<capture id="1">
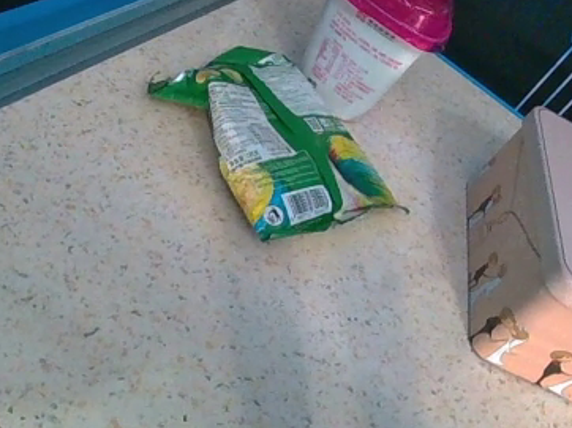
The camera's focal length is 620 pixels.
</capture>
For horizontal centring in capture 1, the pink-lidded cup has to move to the left.
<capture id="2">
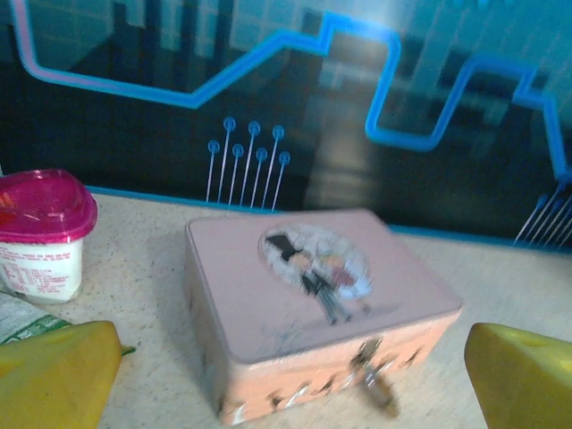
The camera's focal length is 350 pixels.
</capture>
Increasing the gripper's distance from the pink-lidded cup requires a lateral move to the right.
